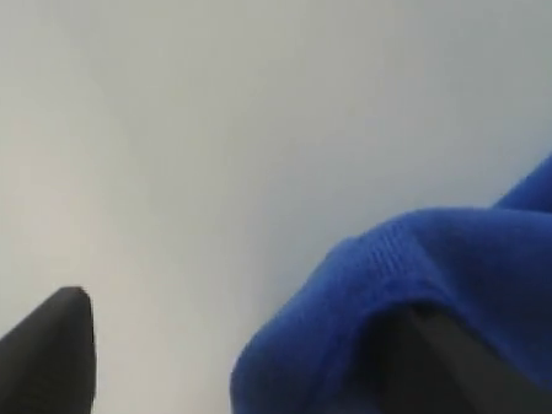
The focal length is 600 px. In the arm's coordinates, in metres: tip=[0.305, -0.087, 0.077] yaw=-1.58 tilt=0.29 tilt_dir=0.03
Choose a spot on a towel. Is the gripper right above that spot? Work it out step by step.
Towel: at (526, 268)
Going straight down, the gripper lands at: (233, 263)
Gap right in the picture ≈ 0.063 m
Gap up in the picture ≈ 0.011 m
Picture right, in the arm's axes = (cos(yaw), sin(yaw)) = (cos(-1.58), sin(-1.58)) = (-0.009, -1.000)
Picture up, in the arm's axes = (-sin(yaw), cos(yaw)) = (1.000, -0.009)
Move = gap right × picture right + gap up × picture up = 0.063 × (-0.009, -1.000) + 0.011 × (1.000, -0.009) = (0.010, -0.063) m
New position = tip + move = (0.305, -0.087) + (0.010, -0.063) = (0.315, -0.150) m
Length of the move = √(0.010² + (-0.063)²) = 0.064 m
Lined up (within 0.02 m)? 0.064 ≥ 0.02, so no
